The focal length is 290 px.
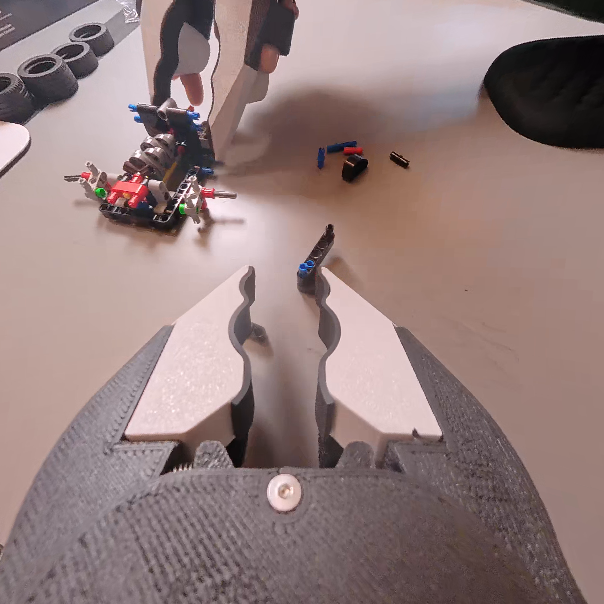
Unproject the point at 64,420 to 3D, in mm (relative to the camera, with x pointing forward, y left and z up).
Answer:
(148, 128, -63)

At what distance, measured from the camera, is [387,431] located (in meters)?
0.066

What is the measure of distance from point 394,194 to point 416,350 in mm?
162

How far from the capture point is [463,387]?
0.253 ft

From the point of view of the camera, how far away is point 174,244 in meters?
0.196

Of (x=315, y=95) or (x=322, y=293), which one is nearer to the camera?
(x=322, y=293)

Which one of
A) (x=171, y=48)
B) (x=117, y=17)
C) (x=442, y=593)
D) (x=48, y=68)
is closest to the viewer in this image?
(x=442, y=593)

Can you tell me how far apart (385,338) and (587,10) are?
32.8 cm

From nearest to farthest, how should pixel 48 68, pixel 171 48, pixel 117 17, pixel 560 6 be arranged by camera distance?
pixel 171 48, pixel 560 6, pixel 48 68, pixel 117 17

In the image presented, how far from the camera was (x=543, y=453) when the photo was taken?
0.145 meters

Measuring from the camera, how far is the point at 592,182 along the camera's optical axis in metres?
0.218

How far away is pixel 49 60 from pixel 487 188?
0.418 metres

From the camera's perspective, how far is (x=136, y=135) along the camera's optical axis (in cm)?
24.6

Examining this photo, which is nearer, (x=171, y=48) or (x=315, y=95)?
(x=171, y=48)

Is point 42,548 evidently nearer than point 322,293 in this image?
Yes

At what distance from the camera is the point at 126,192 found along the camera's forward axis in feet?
0.598

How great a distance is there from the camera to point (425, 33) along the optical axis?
311 mm

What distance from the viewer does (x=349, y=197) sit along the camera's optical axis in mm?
214

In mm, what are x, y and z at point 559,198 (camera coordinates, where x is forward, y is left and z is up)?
(212, -181, 74)

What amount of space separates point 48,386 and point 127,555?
163mm

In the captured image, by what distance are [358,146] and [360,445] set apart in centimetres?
23.9

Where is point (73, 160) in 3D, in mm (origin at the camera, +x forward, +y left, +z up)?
(232, 197, 122)

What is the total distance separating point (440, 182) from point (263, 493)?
0.237 meters
